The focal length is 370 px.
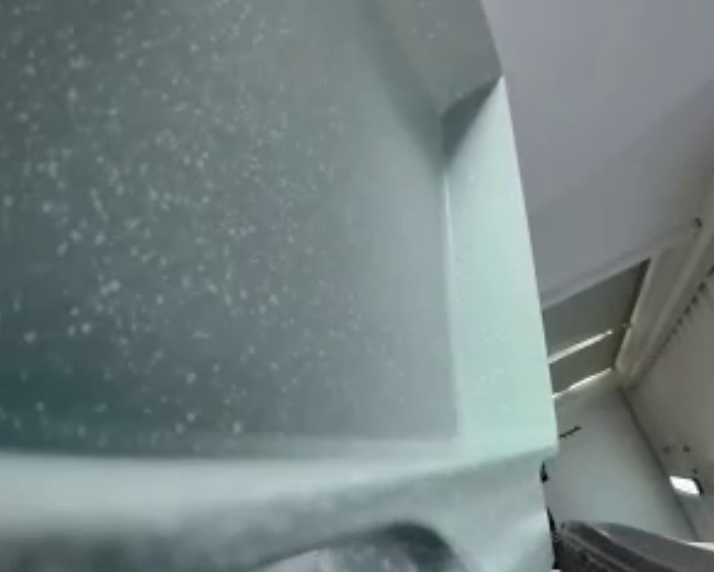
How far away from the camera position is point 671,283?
200.6 centimetres

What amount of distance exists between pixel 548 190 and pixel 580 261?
639 millimetres

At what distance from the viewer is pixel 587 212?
132.9 cm

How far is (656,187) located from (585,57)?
0.838m

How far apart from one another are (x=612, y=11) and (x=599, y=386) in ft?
16.299

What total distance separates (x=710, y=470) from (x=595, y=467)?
62.40 inches

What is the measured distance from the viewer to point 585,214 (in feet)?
4.395

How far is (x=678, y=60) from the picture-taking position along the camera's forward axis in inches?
30.86

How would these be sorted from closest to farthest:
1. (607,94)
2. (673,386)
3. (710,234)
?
(607,94) → (710,234) → (673,386)

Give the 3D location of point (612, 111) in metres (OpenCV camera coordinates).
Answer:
(0.739, -0.596, 0.946)

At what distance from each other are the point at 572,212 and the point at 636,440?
4.426 m

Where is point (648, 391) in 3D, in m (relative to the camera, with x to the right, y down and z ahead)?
(3.831, 1.376, 3.757)

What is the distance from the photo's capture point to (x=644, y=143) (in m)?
1.054

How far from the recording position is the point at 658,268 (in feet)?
6.583

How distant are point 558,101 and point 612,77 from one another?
186mm

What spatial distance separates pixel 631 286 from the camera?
7.865 ft

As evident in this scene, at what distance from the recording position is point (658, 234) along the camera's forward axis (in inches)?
61.31

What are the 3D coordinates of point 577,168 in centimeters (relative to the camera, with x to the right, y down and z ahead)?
(72.9, -44.7, 112.9)

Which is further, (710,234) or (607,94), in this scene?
(710,234)

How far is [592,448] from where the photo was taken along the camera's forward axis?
3.971 metres

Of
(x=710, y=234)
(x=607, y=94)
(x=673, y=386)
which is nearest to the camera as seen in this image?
(x=607, y=94)
